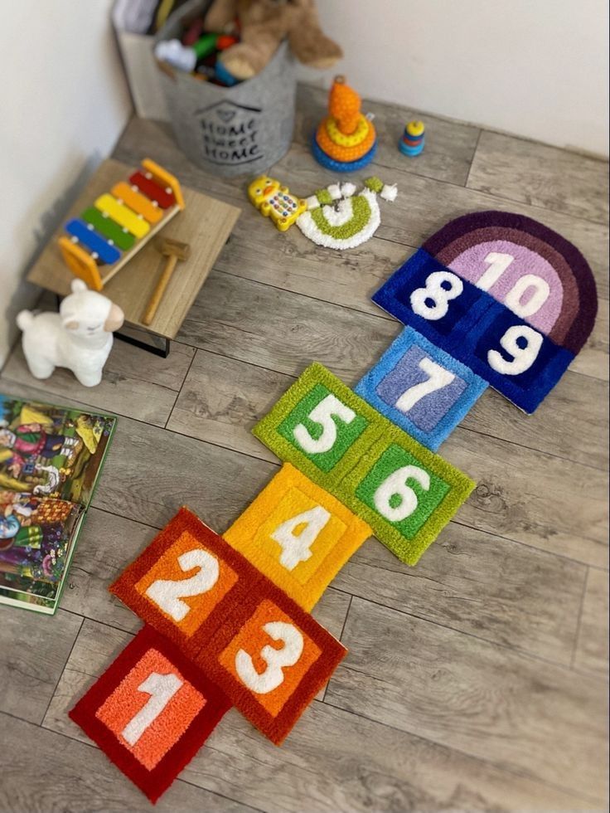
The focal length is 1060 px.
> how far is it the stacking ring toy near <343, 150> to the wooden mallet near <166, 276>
Around 516 millimeters.
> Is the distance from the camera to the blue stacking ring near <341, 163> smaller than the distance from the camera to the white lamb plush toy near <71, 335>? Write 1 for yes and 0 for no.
0
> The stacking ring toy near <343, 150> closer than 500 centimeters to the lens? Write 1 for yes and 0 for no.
1
